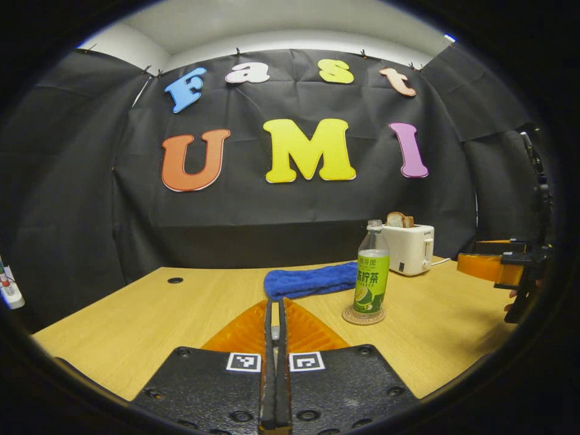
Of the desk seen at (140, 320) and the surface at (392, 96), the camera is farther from the surface at (392, 96).
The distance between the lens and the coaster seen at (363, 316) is 289 mm.
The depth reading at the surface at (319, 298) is 403 mm.
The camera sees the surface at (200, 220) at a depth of 630 mm.
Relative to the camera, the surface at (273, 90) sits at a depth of 663 mm.
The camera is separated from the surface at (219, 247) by 636 mm.
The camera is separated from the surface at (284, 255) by 654 mm.
